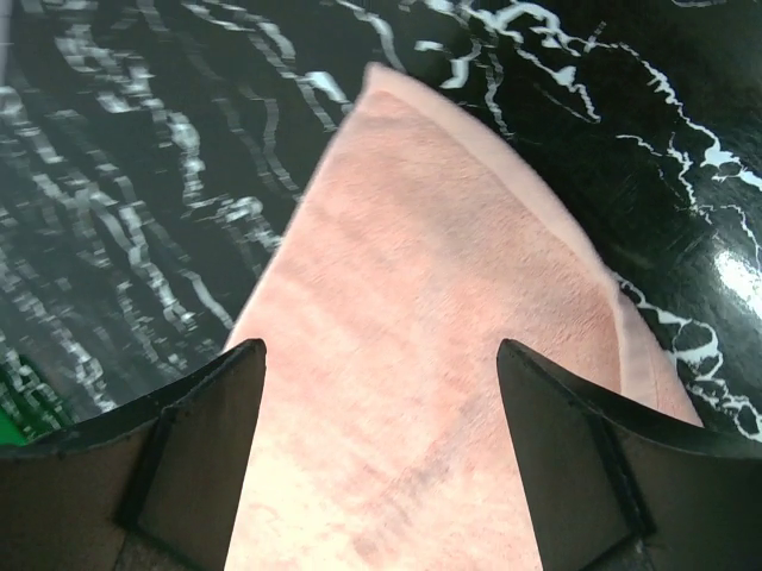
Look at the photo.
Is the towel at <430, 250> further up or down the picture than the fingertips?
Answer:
up
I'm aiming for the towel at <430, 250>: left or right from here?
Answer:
right
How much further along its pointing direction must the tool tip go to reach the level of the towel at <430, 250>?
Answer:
10.1 centimeters
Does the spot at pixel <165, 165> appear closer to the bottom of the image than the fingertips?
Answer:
no
